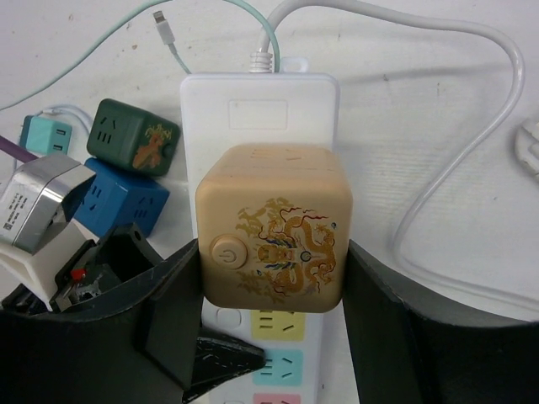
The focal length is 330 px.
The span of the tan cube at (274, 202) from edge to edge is 0.054 m.
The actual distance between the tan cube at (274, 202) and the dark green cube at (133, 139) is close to 0.225 m.
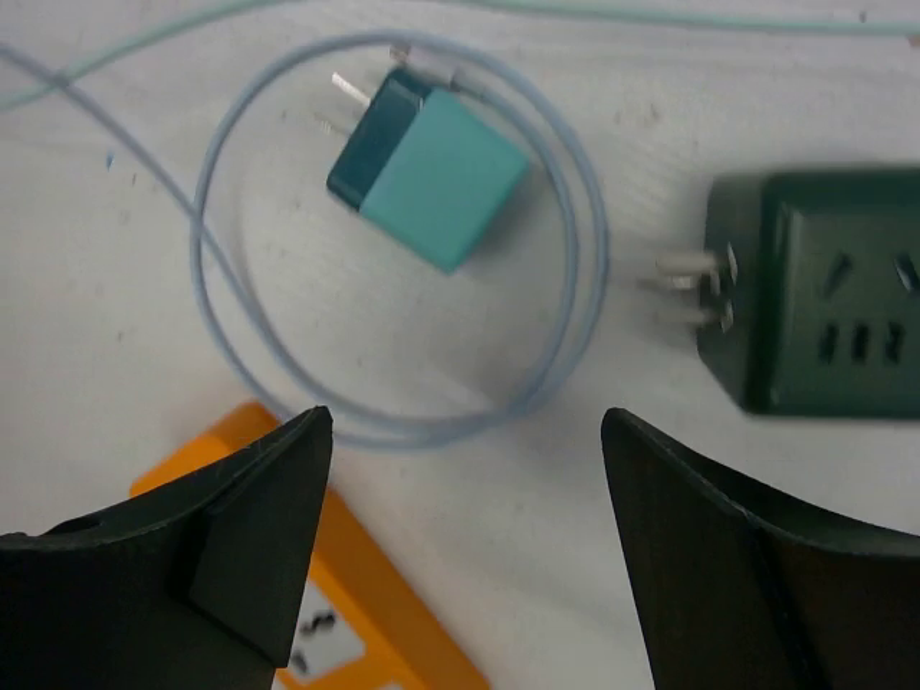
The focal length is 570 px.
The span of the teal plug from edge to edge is 0.044 m.
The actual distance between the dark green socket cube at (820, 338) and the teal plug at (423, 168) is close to 0.105 m.
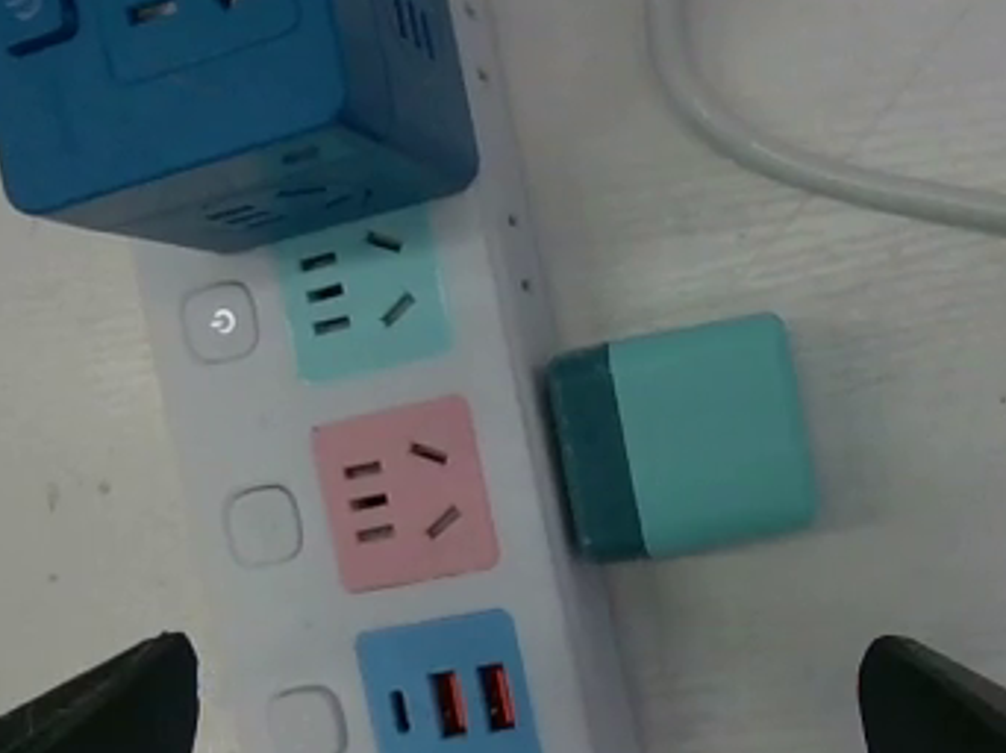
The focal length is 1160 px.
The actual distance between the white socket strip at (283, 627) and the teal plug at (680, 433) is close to 0.089 m.
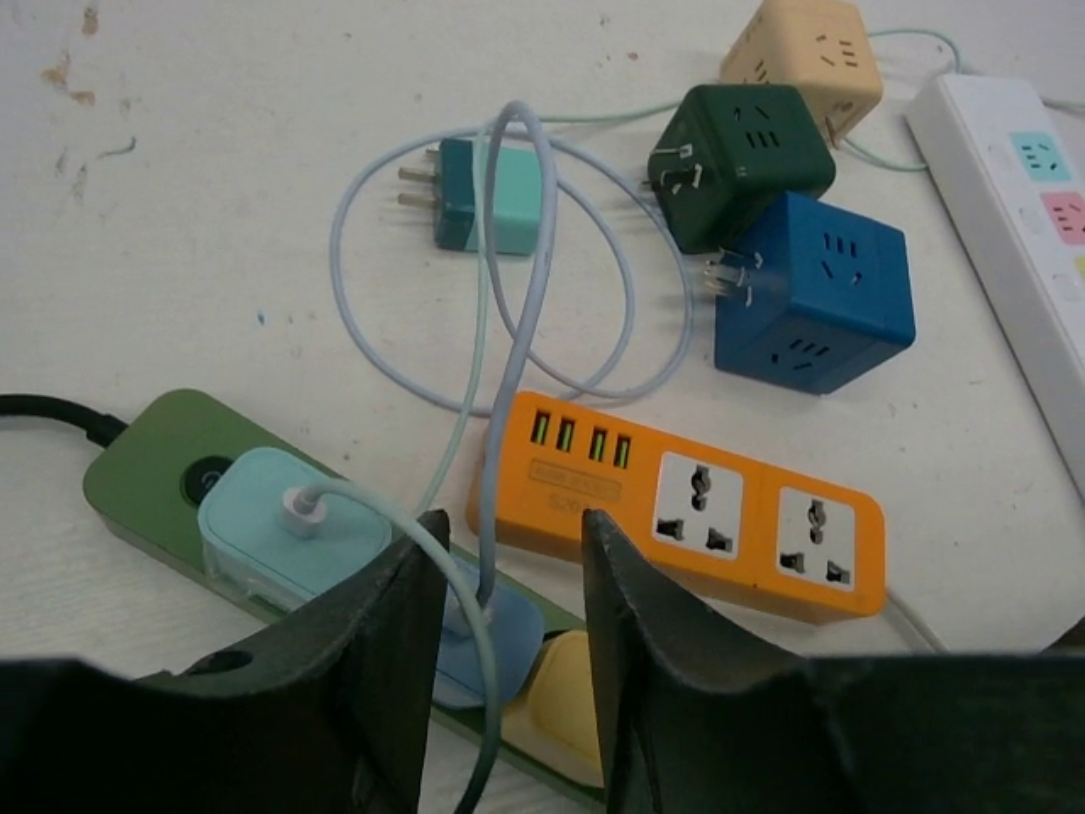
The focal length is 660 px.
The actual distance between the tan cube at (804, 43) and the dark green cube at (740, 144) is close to 0.085 m.
